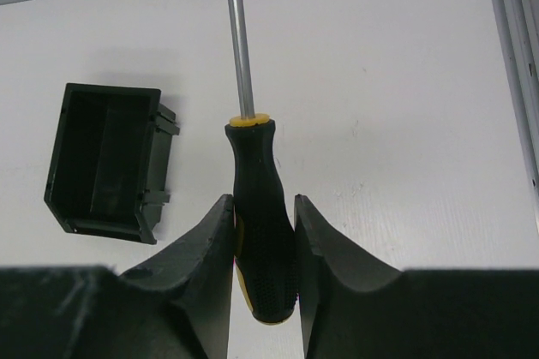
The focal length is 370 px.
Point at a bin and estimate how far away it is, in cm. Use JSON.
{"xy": [104, 163], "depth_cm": 49.7}
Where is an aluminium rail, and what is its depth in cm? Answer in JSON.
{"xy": [536, 111], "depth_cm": 46.4}
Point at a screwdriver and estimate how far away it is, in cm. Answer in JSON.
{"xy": [259, 196], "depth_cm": 12.9}
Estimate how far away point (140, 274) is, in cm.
7.1
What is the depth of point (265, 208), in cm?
13.0
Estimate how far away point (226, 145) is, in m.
0.48
